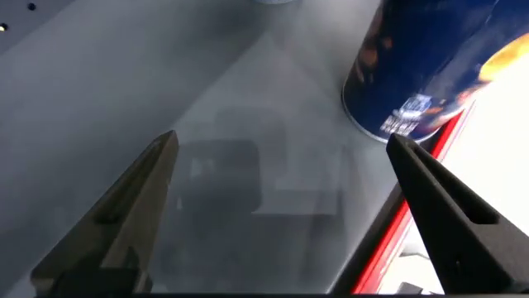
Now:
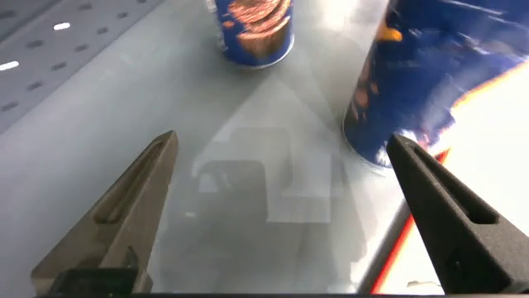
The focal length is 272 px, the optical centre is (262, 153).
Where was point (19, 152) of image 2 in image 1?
out of view
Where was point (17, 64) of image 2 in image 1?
out of view
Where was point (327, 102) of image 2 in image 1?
[330, 65]
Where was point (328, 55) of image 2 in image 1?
[333, 17]
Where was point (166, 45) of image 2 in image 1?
out of view
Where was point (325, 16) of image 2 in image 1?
out of view
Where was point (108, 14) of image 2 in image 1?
out of view
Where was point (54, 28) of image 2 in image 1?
out of view
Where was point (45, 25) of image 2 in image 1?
out of view
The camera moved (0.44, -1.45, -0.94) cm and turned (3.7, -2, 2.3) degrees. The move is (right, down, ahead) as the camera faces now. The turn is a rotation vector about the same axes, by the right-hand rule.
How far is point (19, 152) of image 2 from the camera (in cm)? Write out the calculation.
Same point in image 1: out of view, so can't triangulate
Depth by eye ≈ 21.5 cm
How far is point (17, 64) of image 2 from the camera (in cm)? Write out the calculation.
Same point in image 1: out of view, so can't triangulate
Depth by eye ≈ 21.0 cm
